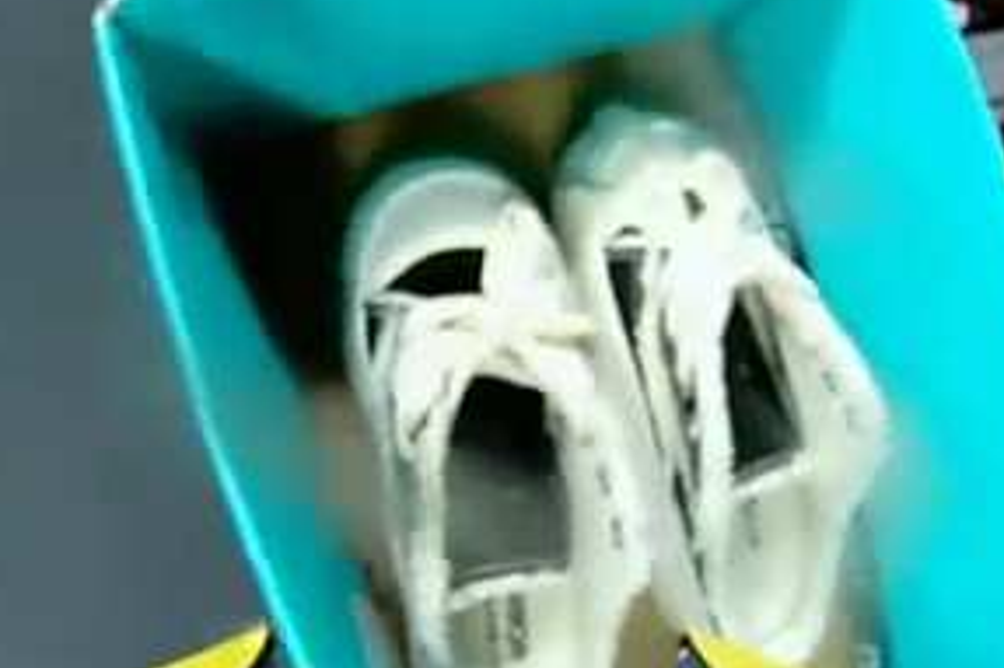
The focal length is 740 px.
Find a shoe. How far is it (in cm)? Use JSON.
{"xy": [508, 480], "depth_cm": 28.4}
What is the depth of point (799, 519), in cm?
32.2
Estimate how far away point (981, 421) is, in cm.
26.4
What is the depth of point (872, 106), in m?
0.27
